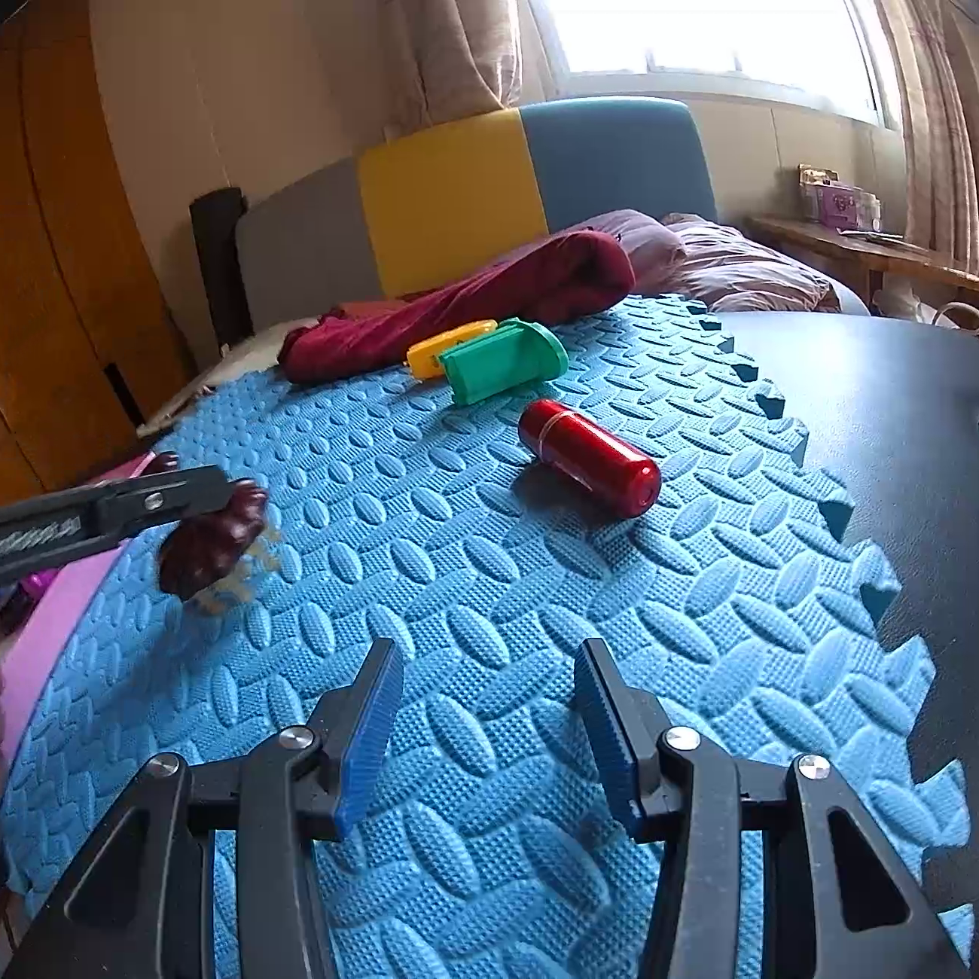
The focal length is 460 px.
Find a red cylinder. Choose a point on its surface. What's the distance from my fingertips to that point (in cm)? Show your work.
Where the fingertips would meet: pixel (490, 653), depth ≈ 12.9 cm
Red cylinder: pixel (558, 433), depth ≈ 18.3 cm
Ahead = object depth − fingertip depth = 18.3 − 12.9 = 5.4 cm
Right of the fingertips ≈ 2.8 cm
Down from the fingertips ≈ -7.4 cm
Straight-line distance = √(ahead² + right² + down²) = √(5.4² + 2.8² + (-7.4)²) = 9.6 cm
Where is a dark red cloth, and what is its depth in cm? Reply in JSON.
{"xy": [579, 273], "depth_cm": 31.7}
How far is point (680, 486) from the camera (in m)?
0.178
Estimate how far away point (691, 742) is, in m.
0.073
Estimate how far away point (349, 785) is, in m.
0.071
